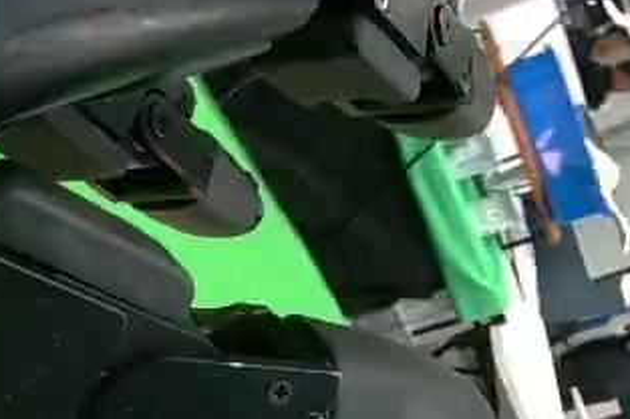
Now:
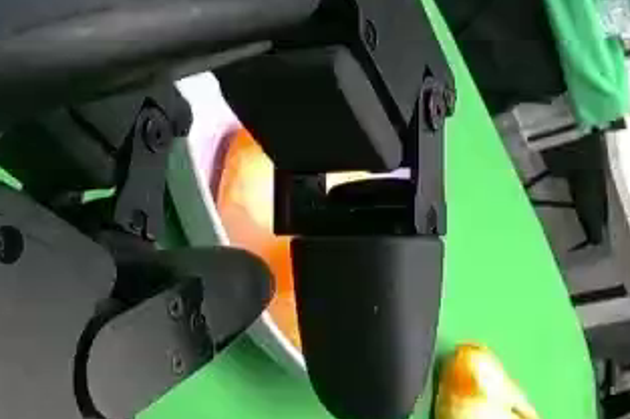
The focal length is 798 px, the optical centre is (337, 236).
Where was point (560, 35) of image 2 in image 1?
[436, 236]
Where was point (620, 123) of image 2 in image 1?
[501, 318]
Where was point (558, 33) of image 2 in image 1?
[434, 234]
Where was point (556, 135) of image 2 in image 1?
[440, 329]
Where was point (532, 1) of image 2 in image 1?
[407, 204]
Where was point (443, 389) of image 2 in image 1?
out of view
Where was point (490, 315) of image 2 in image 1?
out of view
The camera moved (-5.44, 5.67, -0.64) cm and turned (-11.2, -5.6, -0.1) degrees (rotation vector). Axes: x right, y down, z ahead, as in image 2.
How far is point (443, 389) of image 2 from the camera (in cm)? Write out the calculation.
In image 1: out of view, so can't triangulate
Depth ≈ 41.4 cm
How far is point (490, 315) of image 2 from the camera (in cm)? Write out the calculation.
In image 1: out of view, so can't triangulate
Depth ≈ 55.1 cm
